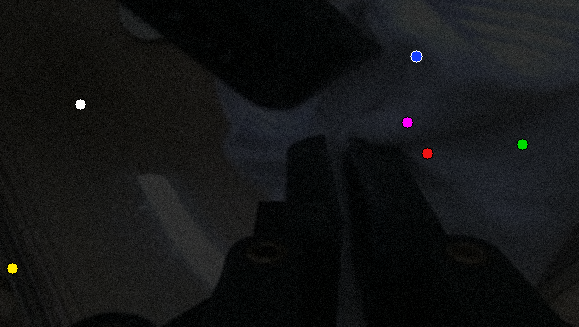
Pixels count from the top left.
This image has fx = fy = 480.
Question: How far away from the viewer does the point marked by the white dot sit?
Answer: 180 mm

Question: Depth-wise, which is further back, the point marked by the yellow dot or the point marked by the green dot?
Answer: the point marked by the yellow dot

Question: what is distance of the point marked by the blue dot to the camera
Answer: 79 mm

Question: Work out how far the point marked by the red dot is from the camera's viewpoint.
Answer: 86 mm

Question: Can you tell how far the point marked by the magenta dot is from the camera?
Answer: 84 mm

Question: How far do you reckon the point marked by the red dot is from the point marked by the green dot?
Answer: 16 mm

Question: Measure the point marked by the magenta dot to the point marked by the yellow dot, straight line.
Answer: 157 mm

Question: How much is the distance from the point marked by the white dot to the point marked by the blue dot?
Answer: 142 mm

